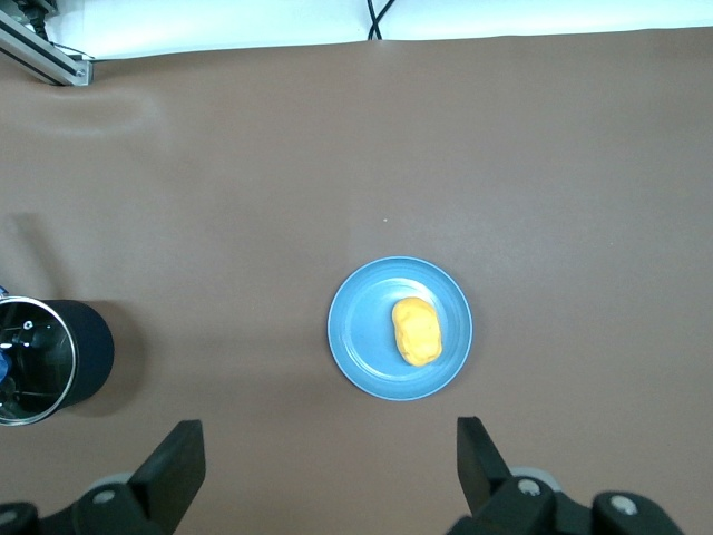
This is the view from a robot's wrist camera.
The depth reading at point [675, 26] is 588 millimetres.
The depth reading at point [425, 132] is 620 millimetres.
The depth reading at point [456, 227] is 612 millimetres.
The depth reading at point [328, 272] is 626 millimetres.
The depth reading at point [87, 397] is 624 millimetres.
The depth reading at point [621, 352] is 586 millimetres.
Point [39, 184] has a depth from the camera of 671 millimetres.
